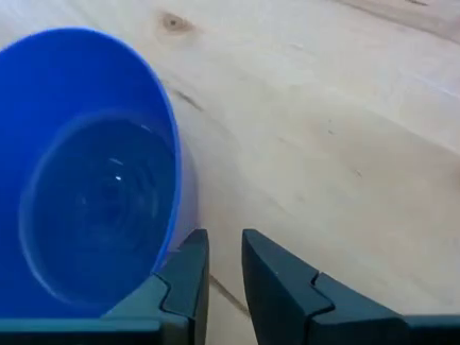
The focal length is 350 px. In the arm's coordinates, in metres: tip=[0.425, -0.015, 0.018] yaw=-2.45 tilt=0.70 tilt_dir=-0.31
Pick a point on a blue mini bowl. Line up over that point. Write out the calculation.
Blue mini bowl: at (67, 74)
Where the gripper would land: (254, 251)
Gap right in the picture ≈ -0.070 m
Gap up in the picture ≈ 0.074 m
Picture right, in the arm's axes = (cos(yaw), sin(yaw)) = (cos(-2.45), sin(-2.45)) = (-0.770, -0.638)
Picture up, in the arm's axes = (-sin(yaw), cos(yaw)) = (0.638, -0.770)
Move = gap right * picture right + gap up * picture up = -0.070 * (-0.770, -0.638) + 0.074 * (0.638, -0.770) = (0.101, -0.012) m
Goal = tip + move = (0.425, -0.015) + (0.101, -0.012) = (0.526, -0.027) m
Length of the move = sqrt(0.101^2 + (-0.012)^2) = 0.102 m
Lined up already (within 0.02 m)? 0.102 >= 0.02, so no
